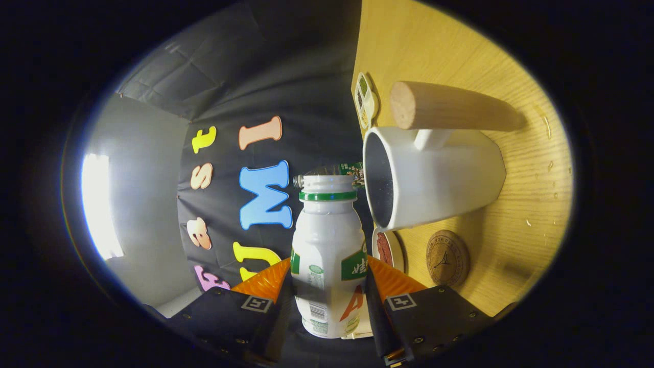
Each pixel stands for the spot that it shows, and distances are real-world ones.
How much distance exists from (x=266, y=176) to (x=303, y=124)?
340mm

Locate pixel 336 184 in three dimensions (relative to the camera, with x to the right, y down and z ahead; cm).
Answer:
(0.2, -0.4, 10.4)

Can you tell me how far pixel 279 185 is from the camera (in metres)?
0.750

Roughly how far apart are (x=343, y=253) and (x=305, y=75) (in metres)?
0.988

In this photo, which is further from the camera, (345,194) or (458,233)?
(458,233)

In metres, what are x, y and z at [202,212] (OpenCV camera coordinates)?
(-0.775, 0.153, 0.767)

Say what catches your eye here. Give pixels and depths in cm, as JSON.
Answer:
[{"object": "white bottle", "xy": [327, 255], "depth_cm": 9.6}, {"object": "white cup", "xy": [439, 179], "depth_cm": 7.9}]

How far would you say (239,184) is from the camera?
2.502ft

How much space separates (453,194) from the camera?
0.082m

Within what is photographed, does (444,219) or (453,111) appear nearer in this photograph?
(453,111)

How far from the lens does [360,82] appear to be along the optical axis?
40.7 cm

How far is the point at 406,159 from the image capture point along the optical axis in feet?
0.257

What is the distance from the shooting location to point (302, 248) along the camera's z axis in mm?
101

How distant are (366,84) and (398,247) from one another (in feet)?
1.495

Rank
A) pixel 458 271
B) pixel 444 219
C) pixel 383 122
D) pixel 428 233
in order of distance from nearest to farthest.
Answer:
1. pixel 444 219
2. pixel 458 271
3. pixel 428 233
4. pixel 383 122

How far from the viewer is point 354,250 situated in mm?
102

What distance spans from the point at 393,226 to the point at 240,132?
0.965 meters

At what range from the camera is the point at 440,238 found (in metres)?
0.165
